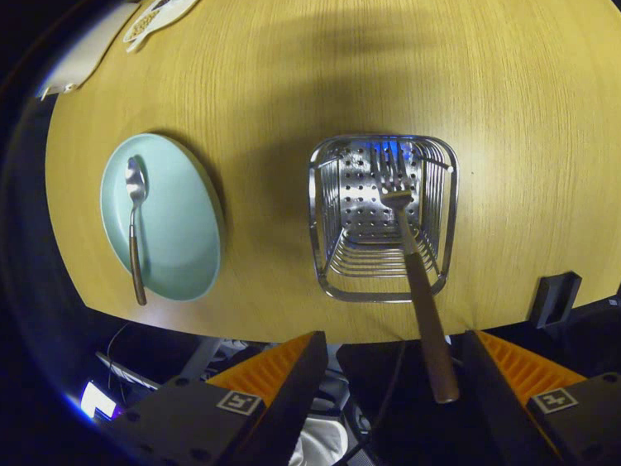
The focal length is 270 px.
Q: The pale blue plate at (181, 231): less than 72 cm from camera?
A: yes
Q: how far away is the round wooden table at (523, 132) from the camera in this shot
A: approx. 17.6 cm
Q: Depth to point (513, 216), please.
A: approx. 21.2 cm
